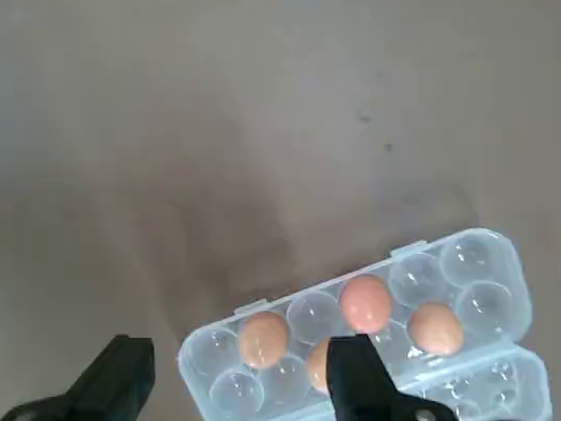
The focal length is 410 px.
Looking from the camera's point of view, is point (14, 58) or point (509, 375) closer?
point (14, 58)

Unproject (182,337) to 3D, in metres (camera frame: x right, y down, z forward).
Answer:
(-0.096, 0.124, 0.392)

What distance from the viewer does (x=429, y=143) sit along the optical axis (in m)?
0.362

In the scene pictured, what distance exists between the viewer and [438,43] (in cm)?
34.7

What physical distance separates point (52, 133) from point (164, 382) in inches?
10.27

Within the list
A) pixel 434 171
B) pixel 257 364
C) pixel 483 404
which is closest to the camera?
pixel 257 364

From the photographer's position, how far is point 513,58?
349 mm

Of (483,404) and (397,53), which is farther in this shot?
(483,404)

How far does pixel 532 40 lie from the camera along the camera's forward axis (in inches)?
13.66

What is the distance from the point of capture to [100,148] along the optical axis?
35.9 centimetres

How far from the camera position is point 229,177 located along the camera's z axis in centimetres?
36.5

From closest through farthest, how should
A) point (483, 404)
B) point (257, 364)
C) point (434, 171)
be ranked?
point (257, 364), point (434, 171), point (483, 404)

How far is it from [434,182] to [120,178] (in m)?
0.282

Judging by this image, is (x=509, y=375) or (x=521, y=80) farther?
(x=509, y=375)

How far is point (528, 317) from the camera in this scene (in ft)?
1.145

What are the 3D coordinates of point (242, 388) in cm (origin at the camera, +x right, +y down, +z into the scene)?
(-3.6, 17.1, 38.5)

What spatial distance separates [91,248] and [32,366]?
0.142 m

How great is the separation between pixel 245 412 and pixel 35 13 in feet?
1.316

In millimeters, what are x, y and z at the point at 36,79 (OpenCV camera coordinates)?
(-213, -114, 348)

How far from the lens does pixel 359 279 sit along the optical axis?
350 millimetres

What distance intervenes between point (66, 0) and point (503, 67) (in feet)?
1.226

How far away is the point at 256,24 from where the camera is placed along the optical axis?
34.2cm

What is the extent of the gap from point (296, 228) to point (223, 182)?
78 millimetres
